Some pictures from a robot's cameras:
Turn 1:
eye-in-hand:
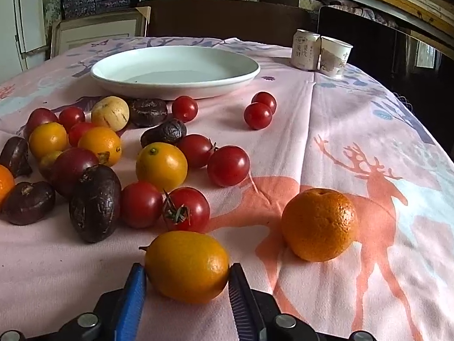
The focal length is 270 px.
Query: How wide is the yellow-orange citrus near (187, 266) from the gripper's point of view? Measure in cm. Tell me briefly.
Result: The width of the yellow-orange citrus near (187, 266) is 3.8 cm.
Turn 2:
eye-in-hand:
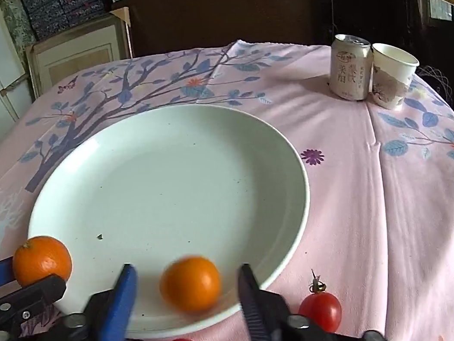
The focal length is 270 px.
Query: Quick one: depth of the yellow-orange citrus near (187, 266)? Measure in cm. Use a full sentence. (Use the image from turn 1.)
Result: The distance from the camera to the yellow-orange citrus near (187, 266) is 11.1 cm.
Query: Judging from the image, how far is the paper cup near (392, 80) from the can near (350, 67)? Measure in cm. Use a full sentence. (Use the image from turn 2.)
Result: The paper cup near (392, 80) and the can near (350, 67) are 6.4 cm apart.
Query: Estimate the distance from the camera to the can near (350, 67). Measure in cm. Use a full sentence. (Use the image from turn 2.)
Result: The distance from the camera to the can near (350, 67) is 28.2 cm.
